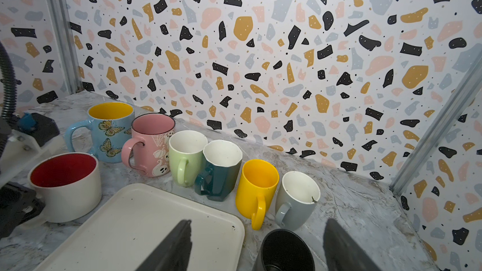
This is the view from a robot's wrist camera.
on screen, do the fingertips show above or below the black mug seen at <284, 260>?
above
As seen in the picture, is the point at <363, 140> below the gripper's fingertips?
no
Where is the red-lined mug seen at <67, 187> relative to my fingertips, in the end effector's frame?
left by 29.5 cm; down by 13.6 cm; forward by 16.4 cm
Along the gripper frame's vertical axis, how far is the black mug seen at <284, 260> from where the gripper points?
down by 25.5 cm
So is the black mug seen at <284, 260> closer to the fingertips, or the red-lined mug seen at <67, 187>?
the black mug
